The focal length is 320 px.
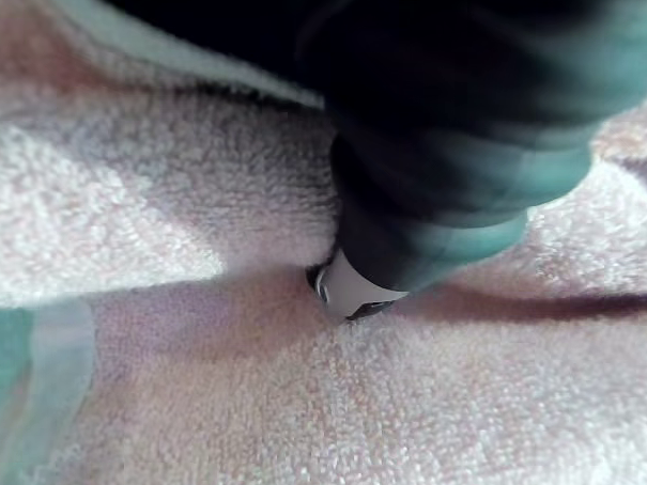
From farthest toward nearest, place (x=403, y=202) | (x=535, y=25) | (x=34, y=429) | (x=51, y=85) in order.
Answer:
(x=34, y=429)
(x=51, y=85)
(x=403, y=202)
(x=535, y=25)

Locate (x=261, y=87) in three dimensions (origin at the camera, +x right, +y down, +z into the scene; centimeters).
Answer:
(-1.5, -3.8, 8.2)

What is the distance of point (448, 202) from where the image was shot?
0.223 feet

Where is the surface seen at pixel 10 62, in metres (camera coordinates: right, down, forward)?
(-0.088, -0.051, 0.095)

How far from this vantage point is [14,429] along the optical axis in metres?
0.123

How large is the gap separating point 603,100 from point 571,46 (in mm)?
12

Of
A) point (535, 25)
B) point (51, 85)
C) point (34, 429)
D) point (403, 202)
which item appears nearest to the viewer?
point (535, 25)

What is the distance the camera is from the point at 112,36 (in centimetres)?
8.6

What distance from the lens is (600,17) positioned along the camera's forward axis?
0.139 ft

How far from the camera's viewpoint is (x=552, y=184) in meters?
0.062

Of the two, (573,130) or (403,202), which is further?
(403,202)

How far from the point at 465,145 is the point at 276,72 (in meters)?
0.047

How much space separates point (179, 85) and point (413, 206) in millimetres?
73

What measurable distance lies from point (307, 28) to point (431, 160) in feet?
0.121

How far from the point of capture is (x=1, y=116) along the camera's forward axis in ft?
0.320

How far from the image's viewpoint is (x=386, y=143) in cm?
7.1

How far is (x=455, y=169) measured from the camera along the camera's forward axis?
0.063 meters

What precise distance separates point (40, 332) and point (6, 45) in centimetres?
10.2

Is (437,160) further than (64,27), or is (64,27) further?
(64,27)

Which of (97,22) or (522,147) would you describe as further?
(97,22)

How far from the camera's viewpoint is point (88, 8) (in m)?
0.082

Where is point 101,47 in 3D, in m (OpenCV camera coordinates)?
(-0.059, -0.052, 0.090)
